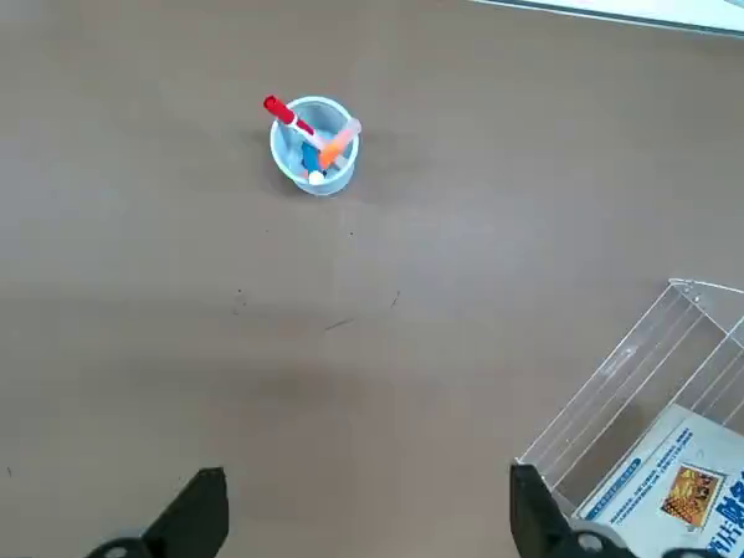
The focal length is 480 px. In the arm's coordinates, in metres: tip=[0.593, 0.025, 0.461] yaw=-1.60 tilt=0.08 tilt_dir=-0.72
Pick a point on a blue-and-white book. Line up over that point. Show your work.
Blue-and-white book: pixel (709, 497)
Spot straight below the gripper: (374, 325)
Error right in the image ~ 0.318 m
Error up in the image ~ -0.151 m
Image right, in the arm's axes = (cos(yaw), sin(yaw)) = (cos(-1.60), sin(-1.60)) = (-0.029, -1.000)
Image up, in the arm's axes = (-sin(yaw), cos(yaw)) = (1.000, -0.029)
Move = error right * image right + error up * image up = 0.318 * (-0.029, -1.000) + (-0.151) * (1.000, -0.029) = (-0.160, -0.314) m
Target = tip + move = (0.593, 0.025) + (-0.160, -0.314) = (0.433, -0.289) m
Distance to move = sqrt((-0.160)**2 + (-0.314)**2) = 0.352 m
Lined up before the move (within 0.02 m)? 0.352 >= 0.02, so no
